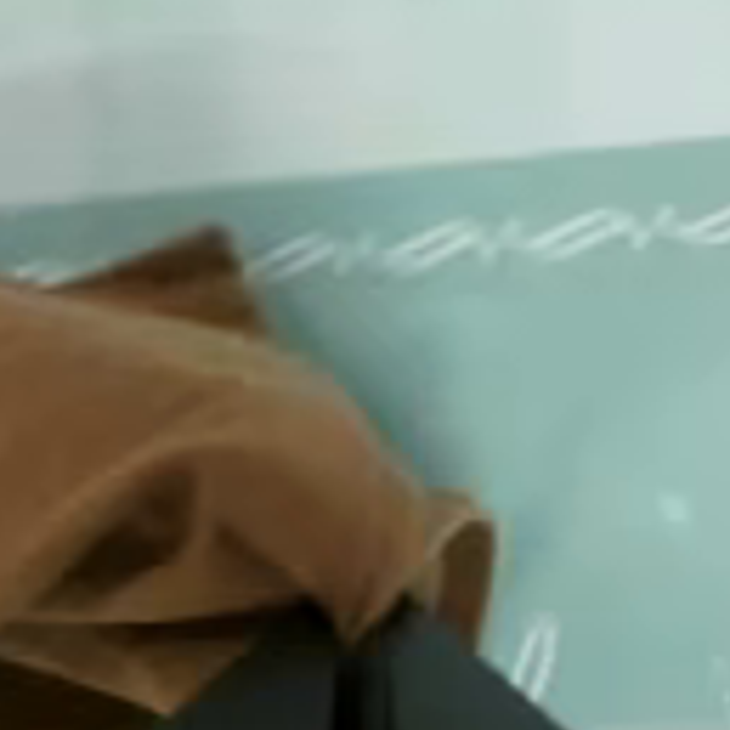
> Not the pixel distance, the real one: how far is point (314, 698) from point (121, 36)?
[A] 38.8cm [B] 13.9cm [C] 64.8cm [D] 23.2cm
[D]
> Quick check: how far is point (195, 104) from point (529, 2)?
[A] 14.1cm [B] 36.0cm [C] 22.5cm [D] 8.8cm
[D]
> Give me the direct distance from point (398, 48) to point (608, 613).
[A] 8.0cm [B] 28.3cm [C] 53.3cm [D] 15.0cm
[D]
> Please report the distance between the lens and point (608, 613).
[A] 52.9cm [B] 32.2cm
[B]
